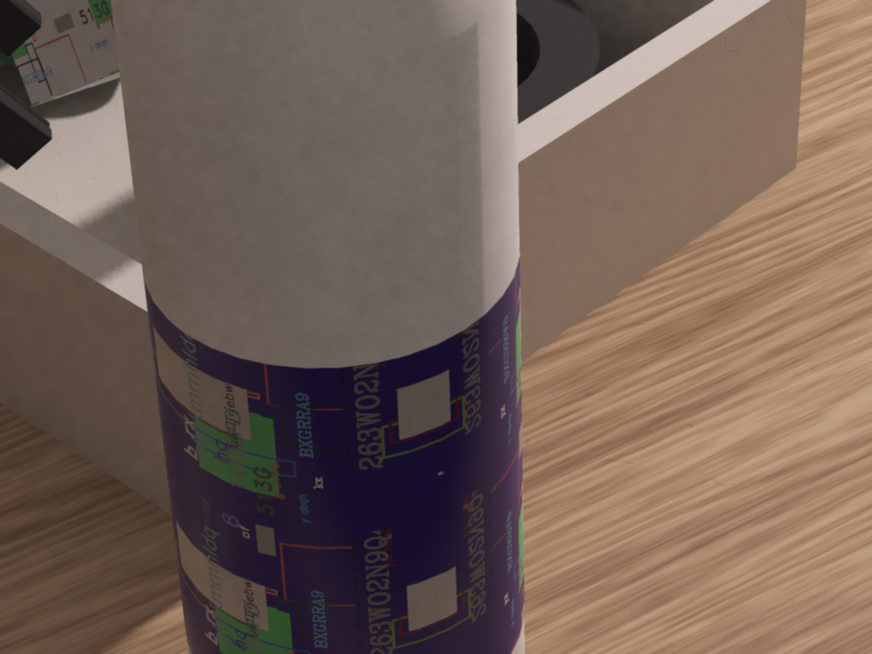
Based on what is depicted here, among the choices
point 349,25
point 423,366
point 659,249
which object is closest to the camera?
point 349,25

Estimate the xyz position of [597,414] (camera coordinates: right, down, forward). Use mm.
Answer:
(49, 27, 831)

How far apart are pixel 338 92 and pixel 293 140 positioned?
0.049 feet

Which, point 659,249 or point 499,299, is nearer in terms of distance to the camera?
point 499,299

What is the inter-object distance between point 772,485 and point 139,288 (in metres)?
0.194

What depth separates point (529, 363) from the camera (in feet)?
2.794

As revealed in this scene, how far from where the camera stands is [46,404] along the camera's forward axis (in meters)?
0.823

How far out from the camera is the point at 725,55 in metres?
0.867

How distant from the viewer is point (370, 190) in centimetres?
57.8

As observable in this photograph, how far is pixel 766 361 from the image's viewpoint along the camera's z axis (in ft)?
2.785

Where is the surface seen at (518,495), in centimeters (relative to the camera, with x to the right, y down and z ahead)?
(2.0, 4.1, 67.2)

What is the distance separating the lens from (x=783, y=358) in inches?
33.45

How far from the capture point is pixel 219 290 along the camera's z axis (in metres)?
0.600

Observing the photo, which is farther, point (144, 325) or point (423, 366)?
point (144, 325)

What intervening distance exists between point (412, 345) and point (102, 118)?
380 mm

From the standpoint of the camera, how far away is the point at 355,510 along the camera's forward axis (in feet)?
2.070

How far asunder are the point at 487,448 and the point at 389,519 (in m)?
0.029

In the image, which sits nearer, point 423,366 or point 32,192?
point 423,366

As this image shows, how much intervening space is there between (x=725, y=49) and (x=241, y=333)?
307 mm

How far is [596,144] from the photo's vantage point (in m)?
0.833

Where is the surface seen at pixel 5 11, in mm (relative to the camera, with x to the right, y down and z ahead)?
(-105, -77, 672)

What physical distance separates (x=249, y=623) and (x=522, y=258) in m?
0.204

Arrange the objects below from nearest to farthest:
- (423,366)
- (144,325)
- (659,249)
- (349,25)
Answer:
(349,25) < (423,366) < (144,325) < (659,249)
